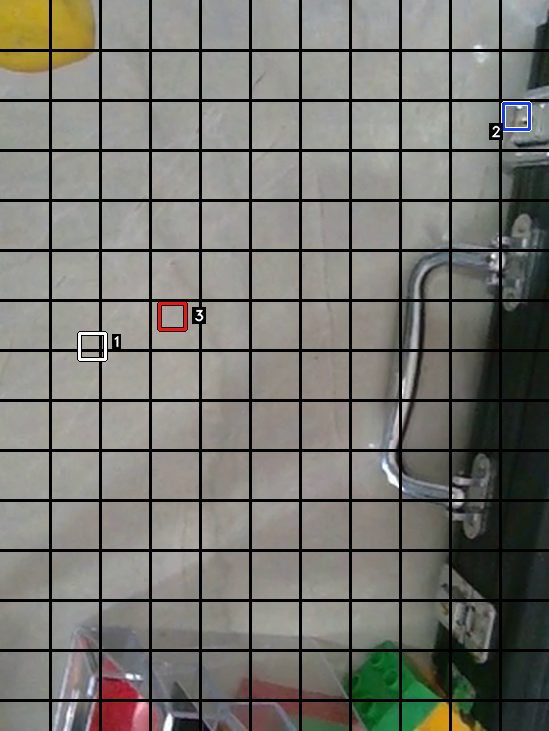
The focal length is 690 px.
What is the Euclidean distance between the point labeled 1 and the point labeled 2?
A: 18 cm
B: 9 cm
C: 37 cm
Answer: A: 18 cm
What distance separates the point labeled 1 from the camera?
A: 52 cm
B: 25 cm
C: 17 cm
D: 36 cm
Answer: B: 25 cm
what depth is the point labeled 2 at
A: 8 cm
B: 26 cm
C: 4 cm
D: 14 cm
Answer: B: 26 cm
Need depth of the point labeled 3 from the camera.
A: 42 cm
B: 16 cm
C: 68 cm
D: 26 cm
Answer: D: 26 cm
